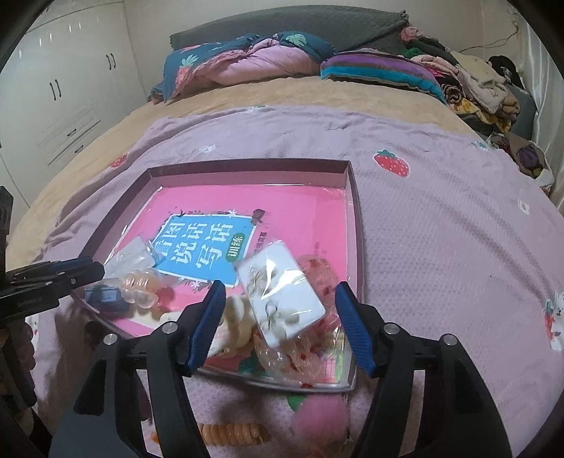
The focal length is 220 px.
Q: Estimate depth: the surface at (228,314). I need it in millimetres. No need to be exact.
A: 123 mm
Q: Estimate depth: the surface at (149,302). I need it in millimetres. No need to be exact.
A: 151 mm
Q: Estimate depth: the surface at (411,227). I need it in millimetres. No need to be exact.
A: 197 mm
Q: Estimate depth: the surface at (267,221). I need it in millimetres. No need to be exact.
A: 230 mm
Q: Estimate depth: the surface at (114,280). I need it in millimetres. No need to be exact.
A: 175 mm
